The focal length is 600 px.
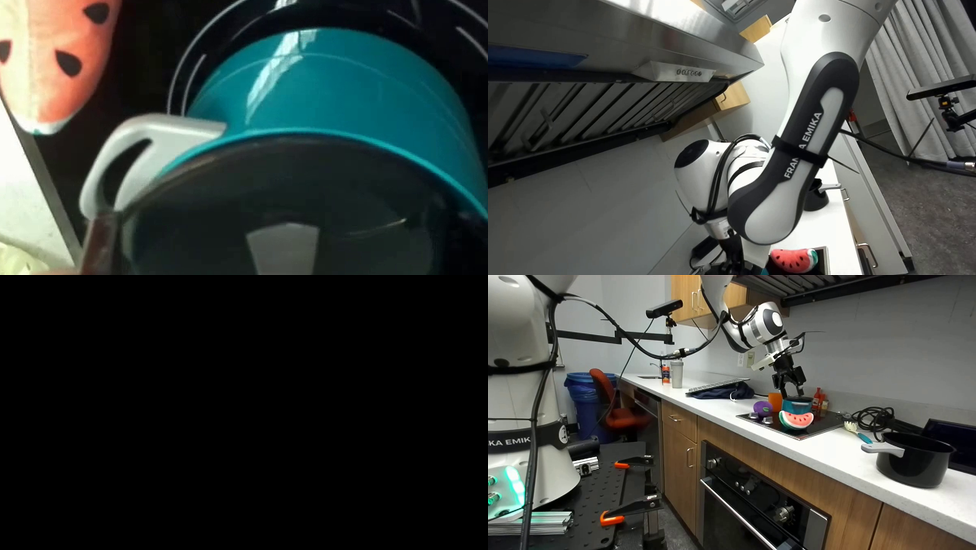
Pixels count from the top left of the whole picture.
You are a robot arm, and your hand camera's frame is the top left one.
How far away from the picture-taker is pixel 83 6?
0.191 m

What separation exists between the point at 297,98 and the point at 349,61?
3.1 cm

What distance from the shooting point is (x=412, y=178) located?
159 mm

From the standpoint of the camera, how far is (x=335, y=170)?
16.0cm

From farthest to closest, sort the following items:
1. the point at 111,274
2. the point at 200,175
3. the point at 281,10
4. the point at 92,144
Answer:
1. the point at 92,144
2. the point at 281,10
3. the point at 200,175
4. the point at 111,274

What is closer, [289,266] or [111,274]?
[111,274]

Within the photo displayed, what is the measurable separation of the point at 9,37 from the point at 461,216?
0.147m

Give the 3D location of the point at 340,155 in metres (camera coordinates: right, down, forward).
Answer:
(0.024, 0.005, 0.157)

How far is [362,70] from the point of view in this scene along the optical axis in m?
0.191

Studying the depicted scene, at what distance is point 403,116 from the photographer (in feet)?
0.566

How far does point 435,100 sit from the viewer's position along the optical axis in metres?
0.195

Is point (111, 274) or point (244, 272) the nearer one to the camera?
point (111, 274)

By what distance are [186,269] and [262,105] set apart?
0.055 meters

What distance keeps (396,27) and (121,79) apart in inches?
4.41

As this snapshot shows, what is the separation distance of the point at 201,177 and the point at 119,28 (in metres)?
0.103

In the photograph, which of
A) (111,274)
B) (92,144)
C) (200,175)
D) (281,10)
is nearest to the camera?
(111,274)

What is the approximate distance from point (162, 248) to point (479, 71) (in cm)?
13.2

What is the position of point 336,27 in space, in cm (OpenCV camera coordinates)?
(3.3, -4.0, 22.7)

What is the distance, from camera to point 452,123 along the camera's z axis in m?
0.194

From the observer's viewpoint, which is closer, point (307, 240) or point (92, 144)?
point (307, 240)

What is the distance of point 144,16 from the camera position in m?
0.237

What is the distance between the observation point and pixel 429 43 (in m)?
0.225

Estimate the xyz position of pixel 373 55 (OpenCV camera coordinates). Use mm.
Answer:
(41, -26, 201)
